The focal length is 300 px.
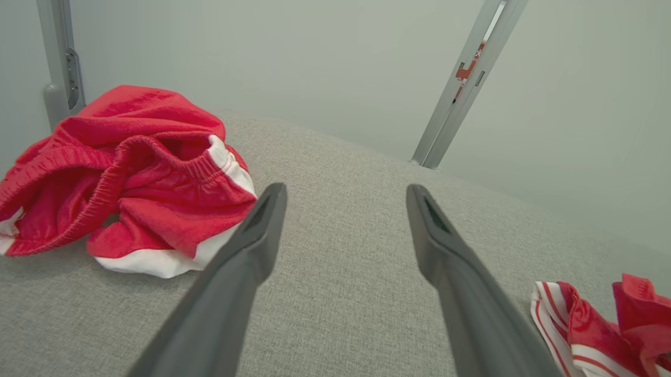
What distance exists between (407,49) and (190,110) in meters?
0.571

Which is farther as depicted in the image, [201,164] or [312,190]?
[312,190]

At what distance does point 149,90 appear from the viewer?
0.245 m

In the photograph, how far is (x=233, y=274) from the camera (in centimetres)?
7.2

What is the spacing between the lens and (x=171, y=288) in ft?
0.686

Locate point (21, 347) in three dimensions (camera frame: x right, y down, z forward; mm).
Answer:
(-178, 91, 162)

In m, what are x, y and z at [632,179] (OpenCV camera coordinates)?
(0.738, -0.022, 0.711)

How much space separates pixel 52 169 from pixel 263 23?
0.631 meters

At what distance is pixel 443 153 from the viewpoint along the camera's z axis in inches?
30.60

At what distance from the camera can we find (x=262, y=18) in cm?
68.0

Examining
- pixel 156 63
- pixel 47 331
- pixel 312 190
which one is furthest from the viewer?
pixel 156 63

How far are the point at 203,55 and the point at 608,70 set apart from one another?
3.083 feet

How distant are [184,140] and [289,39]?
0.584 m

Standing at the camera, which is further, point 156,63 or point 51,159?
point 156,63

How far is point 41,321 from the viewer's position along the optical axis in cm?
17.5

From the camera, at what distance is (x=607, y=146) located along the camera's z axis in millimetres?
685

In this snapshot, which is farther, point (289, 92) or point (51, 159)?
point (289, 92)

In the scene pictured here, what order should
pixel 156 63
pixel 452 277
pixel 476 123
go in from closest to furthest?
pixel 452 277 < pixel 476 123 < pixel 156 63

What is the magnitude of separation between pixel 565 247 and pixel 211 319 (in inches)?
18.02

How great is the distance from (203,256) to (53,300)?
3.81 inches

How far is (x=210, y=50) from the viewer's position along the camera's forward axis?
0.741 m

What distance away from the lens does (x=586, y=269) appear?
35.2 cm

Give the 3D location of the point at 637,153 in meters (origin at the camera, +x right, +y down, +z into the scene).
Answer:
(0.719, -0.082, 0.678)
